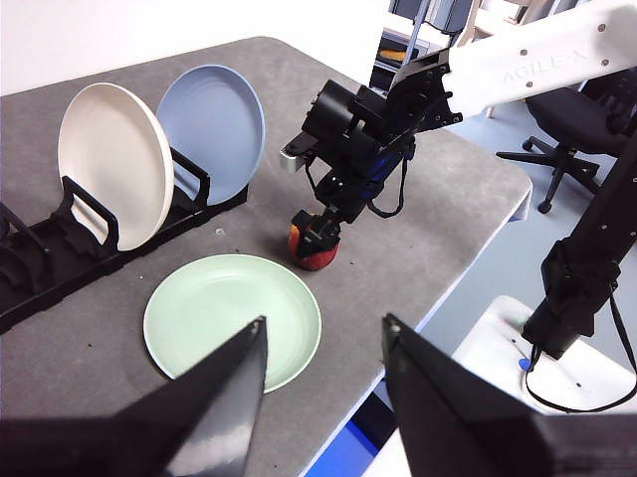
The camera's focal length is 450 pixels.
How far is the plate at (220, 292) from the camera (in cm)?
52.2
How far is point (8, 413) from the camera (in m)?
0.435
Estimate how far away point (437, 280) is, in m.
0.669
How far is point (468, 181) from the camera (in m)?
0.878
